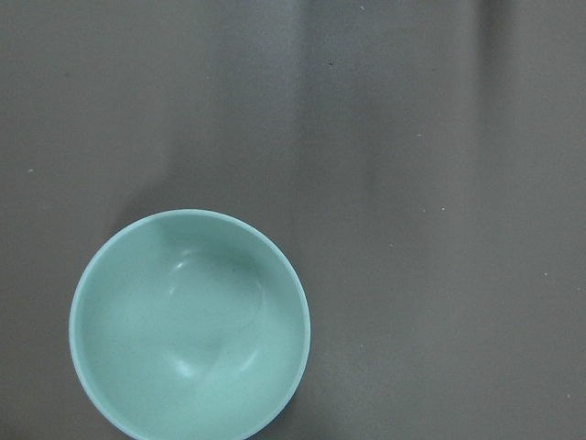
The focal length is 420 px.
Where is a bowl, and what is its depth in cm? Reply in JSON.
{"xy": [189, 315], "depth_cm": 28.7}
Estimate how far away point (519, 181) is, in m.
0.289
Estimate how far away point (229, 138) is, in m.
0.293
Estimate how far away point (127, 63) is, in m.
0.294
